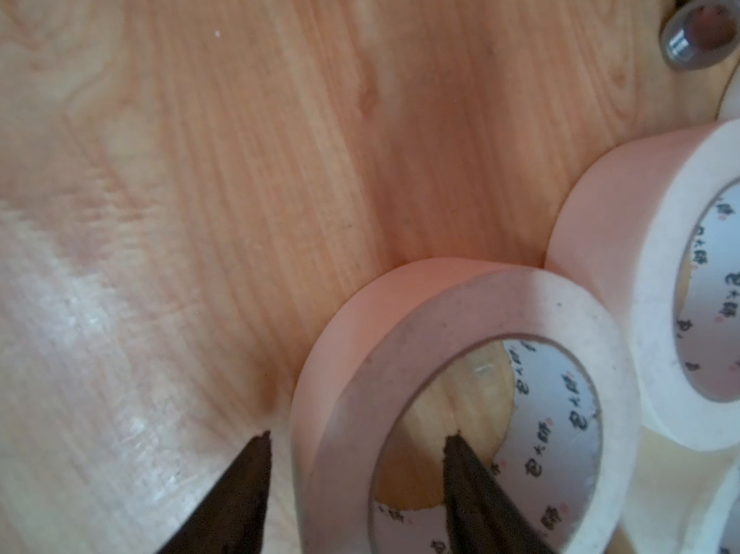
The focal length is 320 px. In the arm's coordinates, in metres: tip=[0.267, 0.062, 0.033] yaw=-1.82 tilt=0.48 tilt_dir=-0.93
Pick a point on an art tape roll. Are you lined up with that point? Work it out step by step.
Art tape roll: pixel (441, 306)
Where the gripper would land: (353, 450)
Offset right in the picture ≈ 0.018 m
Offset up in the picture ≈ 0.043 m
Picture right, in the arm's axes = (cos(yaw), sin(yaw)) = (cos(-1.82), sin(-1.82)) = (-0.247, -0.969)
Picture up, in the arm's axes = (-sin(yaw), cos(yaw)) = (0.969, -0.247)
Move = offset right · picture right + offset up · picture up = 0.018 · (-0.247, -0.969) + 0.043 · (0.969, -0.247) = (0.037, -0.028) m
New position = tip + move = (0.267, 0.062) + (0.037, -0.028) = (0.304, 0.034) m
Length of the move = √(0.037² + (-0.028)²) = 0.046 m
Lined up (within 0.02 m)? 0.046 ≥ 0.02, so no
